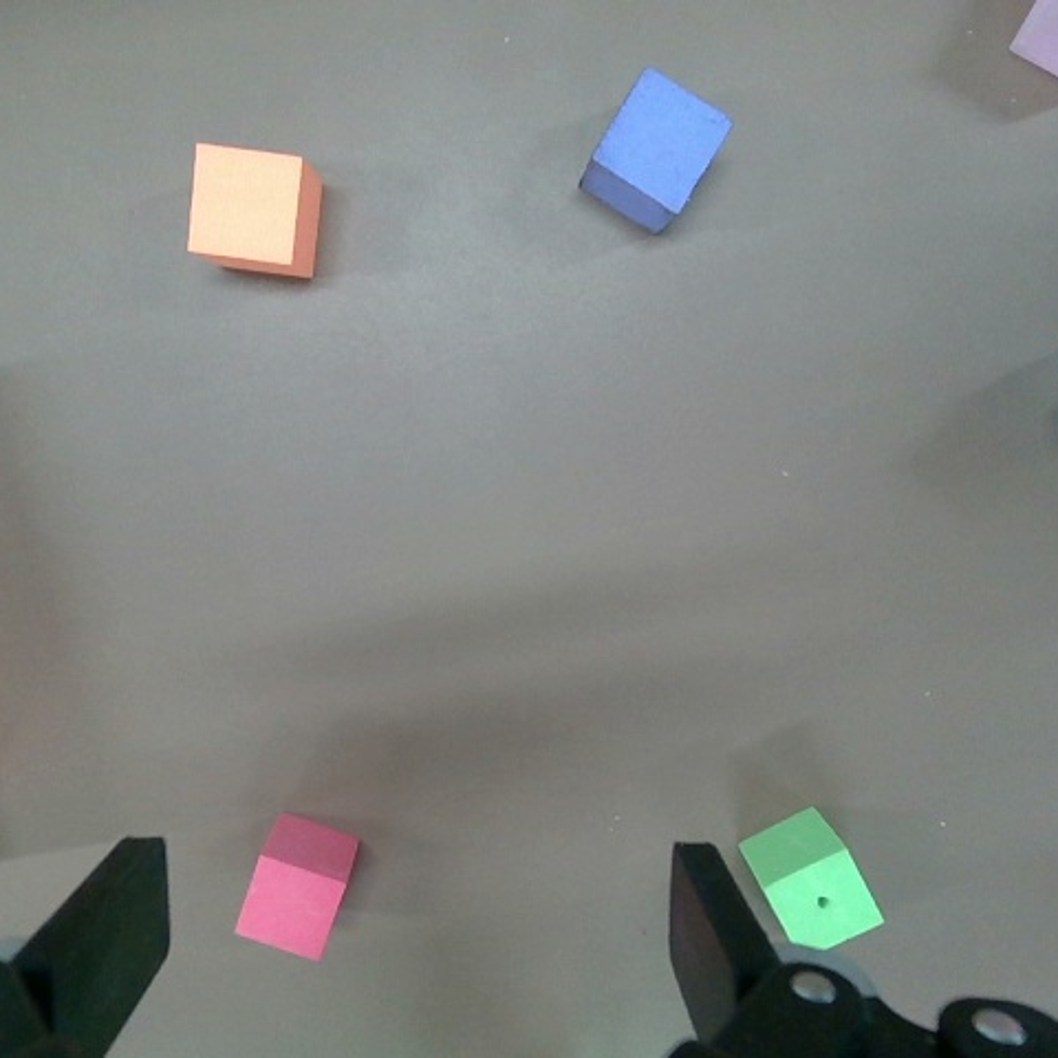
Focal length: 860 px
[request] Pick the item nearer the photo's right edge: the green cube at (810, 873) or the orange cube at (254, 210)? Return JSON.
[reply] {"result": "the green cube"}
[request] To nest the orange cube at (254, 210) onto the purple cube at (655, 150), which horizontal direction must the orange cube at (254, 210) move as the camera sees it: right or left? Return JSON.
[reply] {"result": "right"}
[request] Drawing a vertical divider line midway between the green cube at (810, 873) and the red cube at (296, 882), which side of it is the green cube at (810, 873) on, left or right? Return JSON.
[reply] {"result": "right"}
[request] When swapping the purple cube at (655, 150) and the red cube at (296, 882), which object travels toward the right of the frame: the purple cube at (655, 150) or the red cube at (296, 882)? Return JSON.
[reply] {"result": "the red cube"}
[request] Going from the top of the image toward the bottom, which do you get to later: the green cube at (810, 873) or the purple cube at (655, 150)? Return JSON.
[reply] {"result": "the green cube"}
